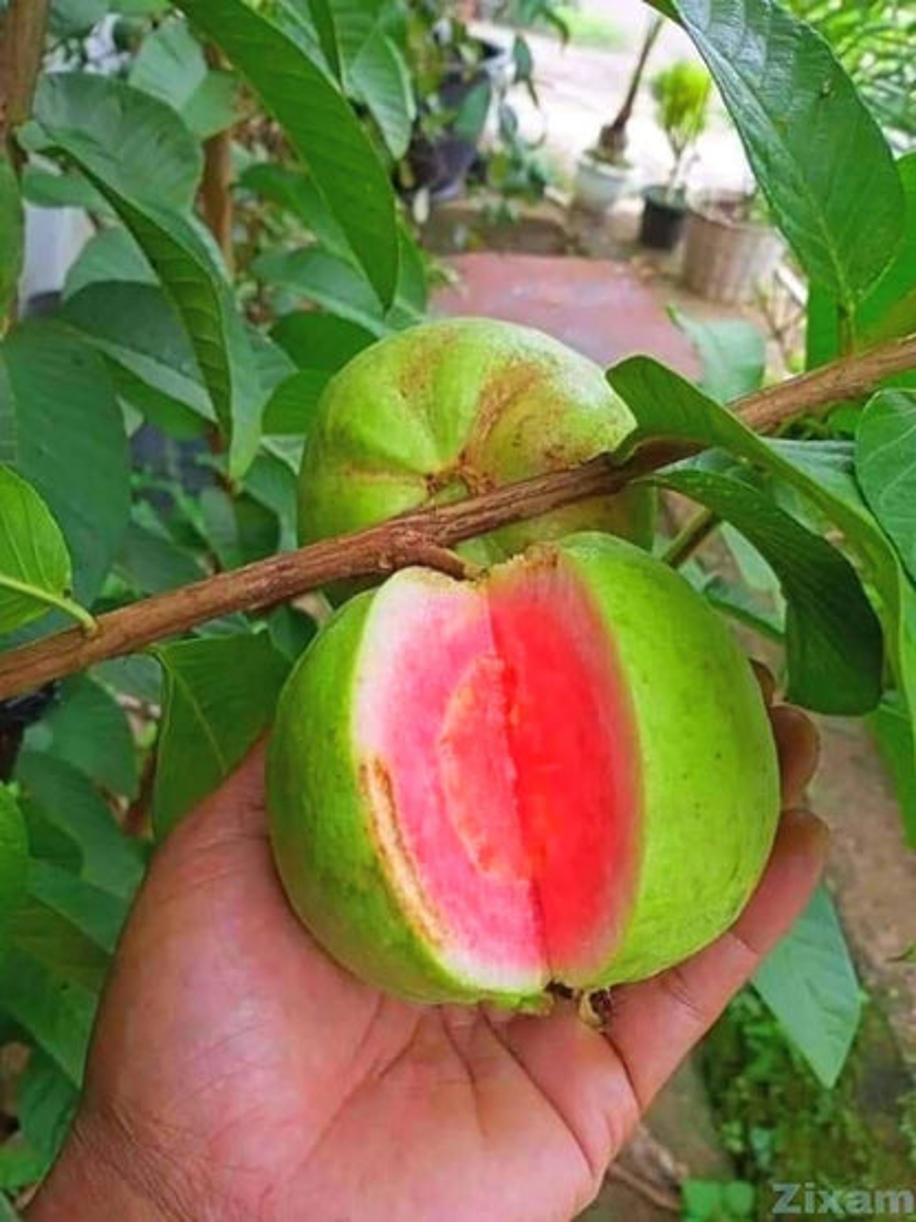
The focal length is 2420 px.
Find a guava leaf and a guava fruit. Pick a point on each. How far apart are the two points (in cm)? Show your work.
Guava leaf: pixel (168, 258), depth ~ 50.3 cm
Guava fruit: pixel (520, 776), depth ~ 45.4 cm
Offset across the image ~ 12.7 cm
Depth offset = 50.3 - 45.4 = 4.9 cm
Total distance = sqrt(offset across the image**2 + depth offset**2) = sqrt(12.7**2 + 4.9**2) = 13.6 cm
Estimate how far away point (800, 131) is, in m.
0.438
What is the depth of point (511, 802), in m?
0.453
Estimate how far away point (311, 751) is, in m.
0.427
